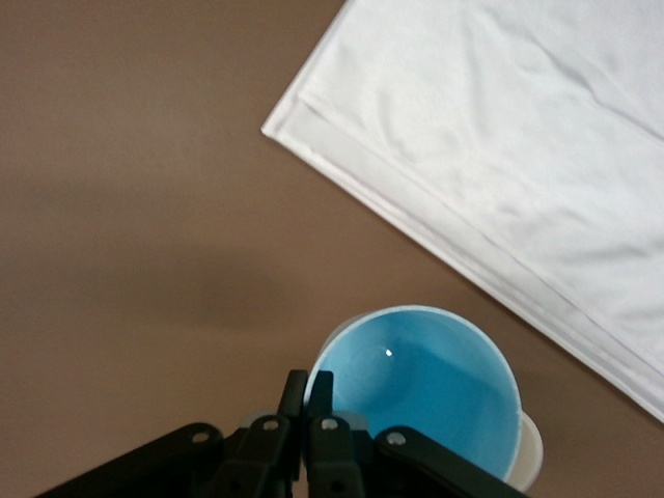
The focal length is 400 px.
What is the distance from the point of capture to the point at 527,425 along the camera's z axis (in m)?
0.308

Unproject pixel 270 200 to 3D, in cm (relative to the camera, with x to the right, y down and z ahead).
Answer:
(-5.8, -4.7, 36.2)

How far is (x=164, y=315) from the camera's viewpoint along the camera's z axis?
386 millimetres

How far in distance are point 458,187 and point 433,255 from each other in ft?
0.212

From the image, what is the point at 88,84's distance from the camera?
13.72 inches

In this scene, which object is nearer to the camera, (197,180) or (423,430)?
(423,430)

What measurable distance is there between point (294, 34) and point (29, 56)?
0.231 meters

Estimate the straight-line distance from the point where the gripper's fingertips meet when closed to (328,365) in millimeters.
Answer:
47

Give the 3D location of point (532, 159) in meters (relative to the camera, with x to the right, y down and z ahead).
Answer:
(0.171, -0.082, 0.346)

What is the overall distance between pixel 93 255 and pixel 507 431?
1.232 feet

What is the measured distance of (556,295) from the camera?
36.6cm

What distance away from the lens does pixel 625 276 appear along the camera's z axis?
1.189 feet

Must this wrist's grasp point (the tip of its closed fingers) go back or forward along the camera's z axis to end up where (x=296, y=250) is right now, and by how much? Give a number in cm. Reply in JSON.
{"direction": "forward", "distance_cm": 20.5}

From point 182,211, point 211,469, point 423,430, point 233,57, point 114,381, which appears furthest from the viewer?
point 114,381

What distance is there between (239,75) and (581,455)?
487 mm

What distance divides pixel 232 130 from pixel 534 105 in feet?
0.852

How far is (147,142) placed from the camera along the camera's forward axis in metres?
0.356

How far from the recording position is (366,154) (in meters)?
0.347

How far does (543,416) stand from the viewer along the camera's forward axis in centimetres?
39.2

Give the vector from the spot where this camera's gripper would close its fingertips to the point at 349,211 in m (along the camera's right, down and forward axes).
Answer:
(0.023, -0.100, 0.197)

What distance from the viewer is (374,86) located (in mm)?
338

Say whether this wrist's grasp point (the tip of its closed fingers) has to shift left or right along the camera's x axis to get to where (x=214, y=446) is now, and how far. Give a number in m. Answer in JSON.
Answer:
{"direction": "left", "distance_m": 0.022}

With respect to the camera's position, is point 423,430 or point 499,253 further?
point 499,253

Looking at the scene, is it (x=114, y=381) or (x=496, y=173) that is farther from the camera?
(x=114, y=381)

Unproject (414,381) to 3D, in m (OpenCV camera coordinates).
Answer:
(0.041, 0.066, 0.208)

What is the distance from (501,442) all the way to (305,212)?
0.832 feet

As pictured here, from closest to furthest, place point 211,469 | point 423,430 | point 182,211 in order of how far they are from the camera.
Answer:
point 211,469 → point 423,430 → point 182,211
